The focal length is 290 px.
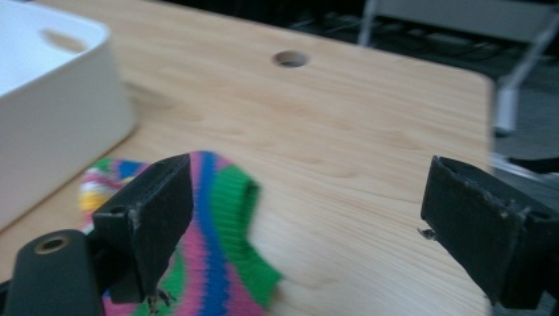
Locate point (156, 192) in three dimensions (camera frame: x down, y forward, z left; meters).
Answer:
(0.009, 0.071, 0.031)

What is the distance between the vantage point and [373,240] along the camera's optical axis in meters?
0.213

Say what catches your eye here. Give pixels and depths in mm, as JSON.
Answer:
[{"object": "cloth", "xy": [218, 263], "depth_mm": 166}]

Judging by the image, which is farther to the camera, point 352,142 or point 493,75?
point 493,75

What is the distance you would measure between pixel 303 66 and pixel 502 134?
3.836ft

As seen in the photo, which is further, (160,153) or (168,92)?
(168,92)

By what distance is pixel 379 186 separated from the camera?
0.248 m

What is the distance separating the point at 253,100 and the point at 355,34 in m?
1.650

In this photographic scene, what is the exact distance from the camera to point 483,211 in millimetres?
69

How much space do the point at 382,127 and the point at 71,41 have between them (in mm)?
325

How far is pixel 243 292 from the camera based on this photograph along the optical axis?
15.9 centimetres

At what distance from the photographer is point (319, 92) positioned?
1.135 ft

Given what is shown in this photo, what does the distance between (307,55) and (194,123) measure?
7.94 inches

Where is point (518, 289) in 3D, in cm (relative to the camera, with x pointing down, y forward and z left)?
(2.9, 6.3, -5.3)

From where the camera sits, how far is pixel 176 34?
0.458 metres

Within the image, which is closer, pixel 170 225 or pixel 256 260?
pixel 170 225

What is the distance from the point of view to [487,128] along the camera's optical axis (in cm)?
30.3

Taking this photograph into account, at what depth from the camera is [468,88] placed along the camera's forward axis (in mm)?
357
